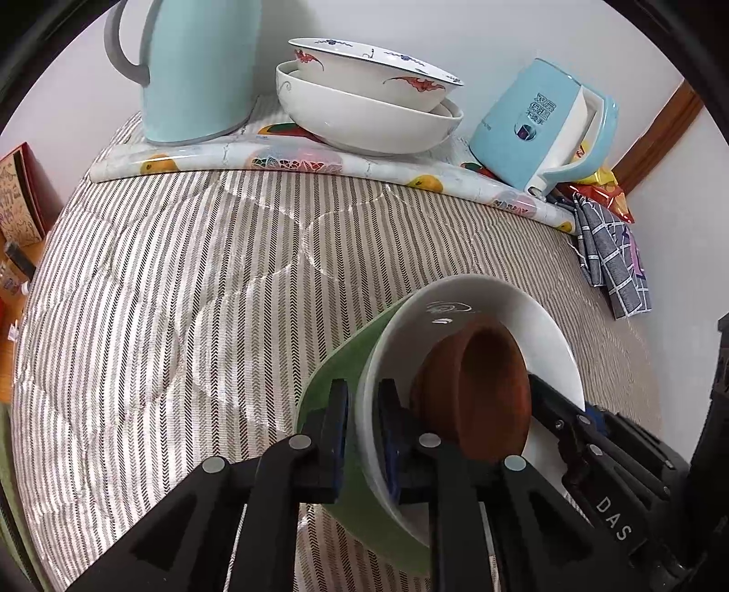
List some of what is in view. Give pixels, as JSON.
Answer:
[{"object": "green plate", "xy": [346, 360]}, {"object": "white bowl", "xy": [501, 314]}]

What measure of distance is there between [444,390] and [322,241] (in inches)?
5.57

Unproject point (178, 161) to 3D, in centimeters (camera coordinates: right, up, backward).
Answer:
(-15.3, 13.1, -17.2)

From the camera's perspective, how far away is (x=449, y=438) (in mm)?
89

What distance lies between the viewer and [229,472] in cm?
6.4

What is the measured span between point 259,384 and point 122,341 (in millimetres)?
95

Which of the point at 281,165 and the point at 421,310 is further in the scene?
the point at 281,165

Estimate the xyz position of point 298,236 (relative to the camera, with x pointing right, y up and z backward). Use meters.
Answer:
(-0.044, 0.058, -0.193)

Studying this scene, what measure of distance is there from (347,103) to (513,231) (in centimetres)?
22.7

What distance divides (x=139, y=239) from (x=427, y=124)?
0.793 ft

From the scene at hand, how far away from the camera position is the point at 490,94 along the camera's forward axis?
298mm

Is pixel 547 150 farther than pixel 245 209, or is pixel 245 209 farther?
pixel 547 150

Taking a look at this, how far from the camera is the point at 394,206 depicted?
0.231 meters

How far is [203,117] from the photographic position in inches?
7.22

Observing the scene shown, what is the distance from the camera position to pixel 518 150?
270mm

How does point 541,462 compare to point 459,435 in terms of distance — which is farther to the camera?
point 541,462

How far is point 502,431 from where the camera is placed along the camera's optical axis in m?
0.114

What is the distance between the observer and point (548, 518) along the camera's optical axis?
4.5 centimetres
